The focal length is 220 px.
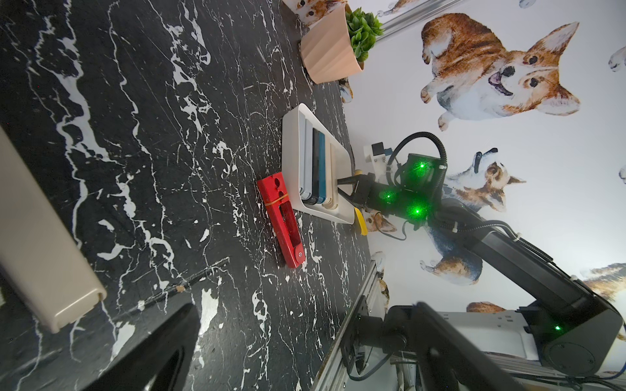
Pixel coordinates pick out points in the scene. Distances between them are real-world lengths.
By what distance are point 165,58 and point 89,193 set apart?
149 mm

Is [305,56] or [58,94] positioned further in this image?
[305,56]

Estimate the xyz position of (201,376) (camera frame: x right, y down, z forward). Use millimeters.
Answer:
(-102, 172, 216)

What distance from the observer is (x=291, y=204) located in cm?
35.0

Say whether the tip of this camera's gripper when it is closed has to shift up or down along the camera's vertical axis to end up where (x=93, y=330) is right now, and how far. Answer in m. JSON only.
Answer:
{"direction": "down", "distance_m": 0.043}

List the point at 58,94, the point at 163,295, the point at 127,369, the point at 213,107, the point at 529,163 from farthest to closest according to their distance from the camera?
the point at 529,163
the point at 213,107
the point at 163,295
the point at 58,94
the point at 127,369

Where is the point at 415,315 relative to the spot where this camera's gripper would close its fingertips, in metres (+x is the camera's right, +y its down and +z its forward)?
(0.049, 0.001, 0.002)

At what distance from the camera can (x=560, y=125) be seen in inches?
22.31

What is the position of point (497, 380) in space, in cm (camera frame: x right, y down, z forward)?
(5.3, 4.9, 6.0)

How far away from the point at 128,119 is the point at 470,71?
31.75 inches

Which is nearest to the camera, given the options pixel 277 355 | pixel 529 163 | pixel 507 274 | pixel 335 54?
pixel 277 355

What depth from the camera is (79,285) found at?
0.132 metres

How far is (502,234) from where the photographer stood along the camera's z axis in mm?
359

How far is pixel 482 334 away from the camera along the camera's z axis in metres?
0.406

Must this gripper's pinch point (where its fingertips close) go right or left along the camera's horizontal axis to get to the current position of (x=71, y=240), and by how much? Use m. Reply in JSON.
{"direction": "left", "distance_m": 0.142}

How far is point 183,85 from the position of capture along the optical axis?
0.243 meters

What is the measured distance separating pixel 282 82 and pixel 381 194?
284 millimetres

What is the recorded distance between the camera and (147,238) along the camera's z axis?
7.55 inches

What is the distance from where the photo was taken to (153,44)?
22.1cm

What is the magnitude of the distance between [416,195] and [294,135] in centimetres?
24.4

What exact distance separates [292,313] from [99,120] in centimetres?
33.3

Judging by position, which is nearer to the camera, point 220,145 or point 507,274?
point 220,145

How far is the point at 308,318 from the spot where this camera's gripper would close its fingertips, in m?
0.339

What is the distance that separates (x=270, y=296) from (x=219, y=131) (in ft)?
0.738

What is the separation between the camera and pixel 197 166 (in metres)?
0.244

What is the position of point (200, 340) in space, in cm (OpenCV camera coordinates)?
(-10.5, 14.1, 21.9)

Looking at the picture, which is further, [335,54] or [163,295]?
[335,54]
